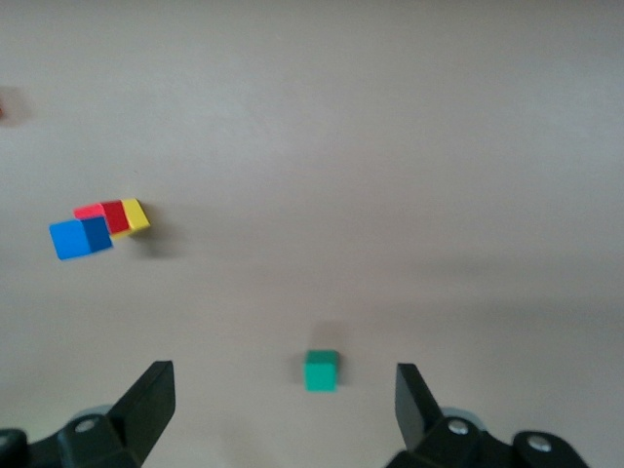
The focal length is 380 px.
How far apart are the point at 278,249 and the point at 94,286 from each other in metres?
0.345

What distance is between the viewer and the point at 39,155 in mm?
634

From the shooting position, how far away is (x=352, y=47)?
0.552m

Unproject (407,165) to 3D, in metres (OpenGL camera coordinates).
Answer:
(0.141, 0.107, -0.575)

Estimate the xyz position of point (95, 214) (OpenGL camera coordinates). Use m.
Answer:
(-0.315, 0.029, -0.537)

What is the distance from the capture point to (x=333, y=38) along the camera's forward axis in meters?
0.552

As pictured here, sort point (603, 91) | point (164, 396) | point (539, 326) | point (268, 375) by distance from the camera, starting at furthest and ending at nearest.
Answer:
point (268, 375) → point (539, 326) → point (603, 91) → point (164, 396)

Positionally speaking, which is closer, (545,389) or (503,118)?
(503,118)

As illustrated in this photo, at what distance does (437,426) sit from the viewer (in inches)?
4.19

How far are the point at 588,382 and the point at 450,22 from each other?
0.604 metres

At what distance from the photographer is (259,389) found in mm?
674

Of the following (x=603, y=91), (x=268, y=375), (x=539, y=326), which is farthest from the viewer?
(x=268, y=375)

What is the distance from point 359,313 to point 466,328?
6.93 inches

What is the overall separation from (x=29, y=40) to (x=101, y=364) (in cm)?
56.4

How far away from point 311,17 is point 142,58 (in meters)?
0.270

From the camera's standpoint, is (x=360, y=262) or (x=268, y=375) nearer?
(x=360, y=262)

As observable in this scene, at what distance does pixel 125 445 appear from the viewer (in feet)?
0.375

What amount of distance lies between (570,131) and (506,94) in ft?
0.355

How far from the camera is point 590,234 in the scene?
567mm

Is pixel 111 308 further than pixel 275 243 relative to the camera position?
Yes

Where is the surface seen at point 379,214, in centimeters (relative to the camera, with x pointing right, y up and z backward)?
(10.2, 3.4, -59.4)

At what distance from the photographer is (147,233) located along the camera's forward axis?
64.0 centimetres

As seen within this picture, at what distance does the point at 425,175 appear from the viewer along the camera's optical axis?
575mm
